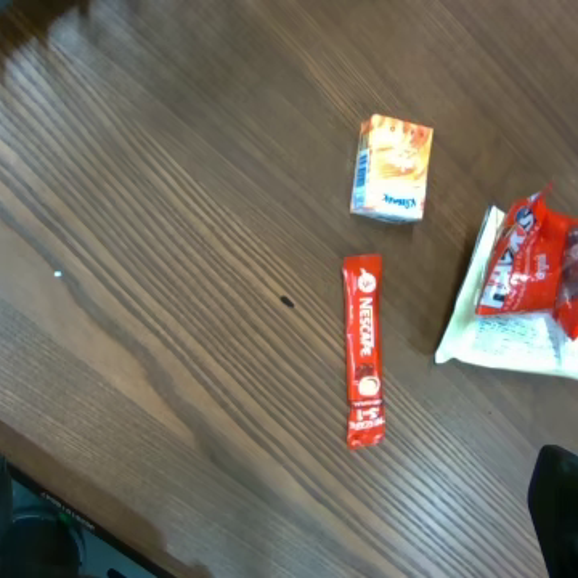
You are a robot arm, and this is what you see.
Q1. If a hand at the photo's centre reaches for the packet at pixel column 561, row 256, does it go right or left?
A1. Right.

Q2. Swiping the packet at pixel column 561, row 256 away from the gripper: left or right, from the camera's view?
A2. Right.

